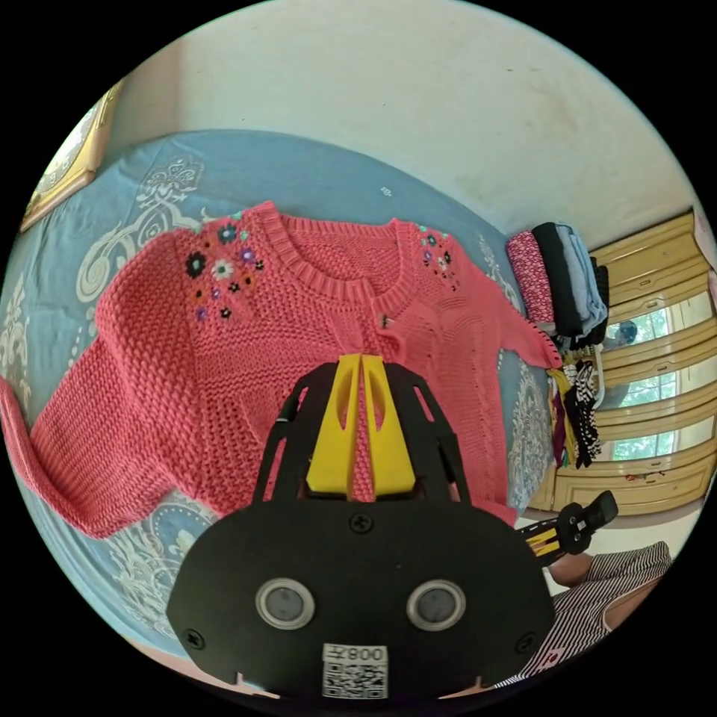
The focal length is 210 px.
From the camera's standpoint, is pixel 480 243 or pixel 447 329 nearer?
pixel 447 329

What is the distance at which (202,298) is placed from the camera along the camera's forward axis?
146 mm

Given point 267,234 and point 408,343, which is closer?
point 267,234

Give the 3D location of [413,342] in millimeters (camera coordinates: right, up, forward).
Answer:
(64, 30, 260)

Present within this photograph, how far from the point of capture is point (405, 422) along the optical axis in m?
0.08

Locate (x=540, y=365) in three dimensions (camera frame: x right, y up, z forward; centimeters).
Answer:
(55.0, 0.1, 51.1)

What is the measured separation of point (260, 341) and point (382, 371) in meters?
0.12

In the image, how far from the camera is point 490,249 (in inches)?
19.37

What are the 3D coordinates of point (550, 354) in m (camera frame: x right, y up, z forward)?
(0.589, 0.036, 0.501)

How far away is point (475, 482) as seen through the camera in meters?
0.28

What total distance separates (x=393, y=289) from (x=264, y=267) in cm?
15.6

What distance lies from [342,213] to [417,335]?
0.661ft

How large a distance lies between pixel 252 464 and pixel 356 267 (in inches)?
9.14

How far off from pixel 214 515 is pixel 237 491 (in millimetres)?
65

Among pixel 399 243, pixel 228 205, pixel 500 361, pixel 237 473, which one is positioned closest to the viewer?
pixel 237 473

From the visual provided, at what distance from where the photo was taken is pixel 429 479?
6.3cm

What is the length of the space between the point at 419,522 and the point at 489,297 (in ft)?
1.45

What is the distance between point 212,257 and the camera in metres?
0.15

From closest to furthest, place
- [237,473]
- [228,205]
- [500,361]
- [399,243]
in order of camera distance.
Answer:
[237,473] < [228,205] < [399,243] < [500,361]

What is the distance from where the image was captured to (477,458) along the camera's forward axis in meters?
0.29

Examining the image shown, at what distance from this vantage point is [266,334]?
0.567 feet

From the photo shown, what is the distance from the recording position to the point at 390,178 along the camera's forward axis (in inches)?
12.81

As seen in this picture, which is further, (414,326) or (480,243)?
(480,243)
